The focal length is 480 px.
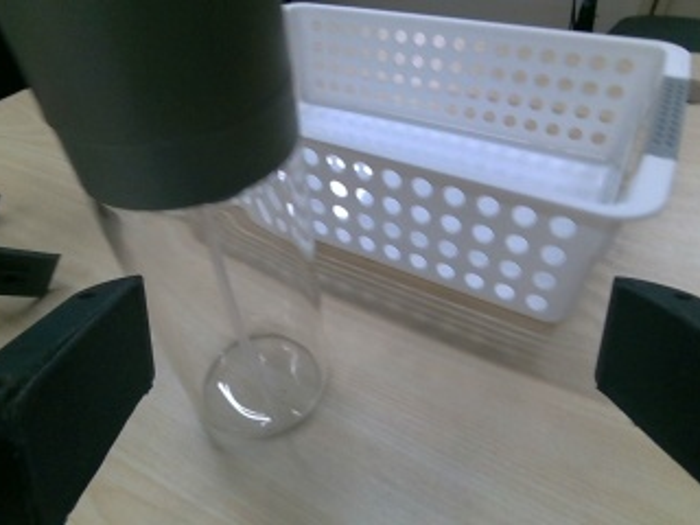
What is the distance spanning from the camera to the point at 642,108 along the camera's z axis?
279mm

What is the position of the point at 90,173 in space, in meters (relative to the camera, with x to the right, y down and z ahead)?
(-0.057, -0.019, 0.102)

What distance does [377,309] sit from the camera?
235mm

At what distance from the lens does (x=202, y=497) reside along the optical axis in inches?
6.63

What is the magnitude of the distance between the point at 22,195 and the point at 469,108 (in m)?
0.319

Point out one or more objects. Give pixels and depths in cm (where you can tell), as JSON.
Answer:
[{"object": "bottle", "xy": [195, 197], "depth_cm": 10.4}, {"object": "perforated basket", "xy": [477, 165]}]

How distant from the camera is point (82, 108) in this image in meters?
0.090

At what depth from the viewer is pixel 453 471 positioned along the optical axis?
176mm

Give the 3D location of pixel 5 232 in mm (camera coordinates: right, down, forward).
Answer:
(-217, -19, 288)

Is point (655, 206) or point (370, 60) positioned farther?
point (370, 60)

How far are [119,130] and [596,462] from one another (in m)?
0.190

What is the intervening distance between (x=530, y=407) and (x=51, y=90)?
192mm

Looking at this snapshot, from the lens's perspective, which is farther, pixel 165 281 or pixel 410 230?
pixel 410 230

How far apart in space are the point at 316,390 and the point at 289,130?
0.107 meters

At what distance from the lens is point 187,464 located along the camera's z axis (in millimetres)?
177

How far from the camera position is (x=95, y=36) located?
0.080 m

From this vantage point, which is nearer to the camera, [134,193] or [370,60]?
[134,193]

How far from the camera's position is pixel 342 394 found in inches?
7.87
